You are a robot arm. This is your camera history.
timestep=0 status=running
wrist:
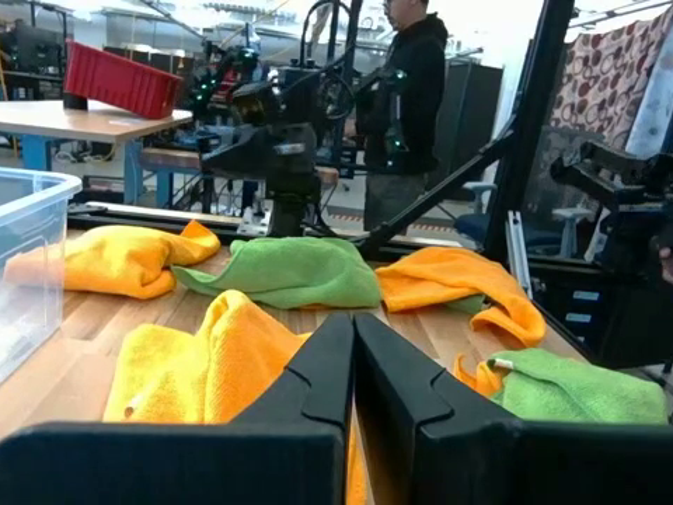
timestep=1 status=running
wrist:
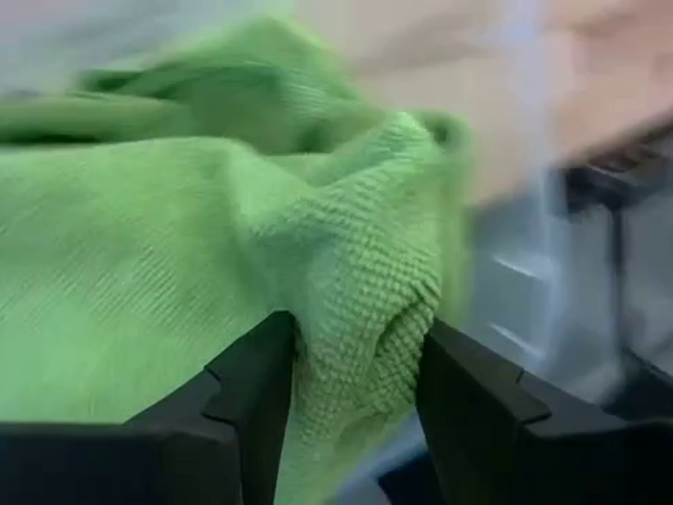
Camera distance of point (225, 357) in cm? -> 7.7
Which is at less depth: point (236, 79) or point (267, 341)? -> point (267, 341)
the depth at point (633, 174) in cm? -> 32.9
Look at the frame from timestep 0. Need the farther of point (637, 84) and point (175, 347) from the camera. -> point (637, 84)
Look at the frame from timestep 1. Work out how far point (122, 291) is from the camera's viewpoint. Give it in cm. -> 15.0
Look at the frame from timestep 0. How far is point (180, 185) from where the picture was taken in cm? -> 206.3
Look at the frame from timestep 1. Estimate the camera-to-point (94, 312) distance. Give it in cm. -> 14.9
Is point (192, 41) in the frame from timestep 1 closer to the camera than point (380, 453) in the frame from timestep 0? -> Nope
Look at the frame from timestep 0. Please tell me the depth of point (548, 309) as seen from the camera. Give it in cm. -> 83.5
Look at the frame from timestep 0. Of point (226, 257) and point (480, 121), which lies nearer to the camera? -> point (226, 257)
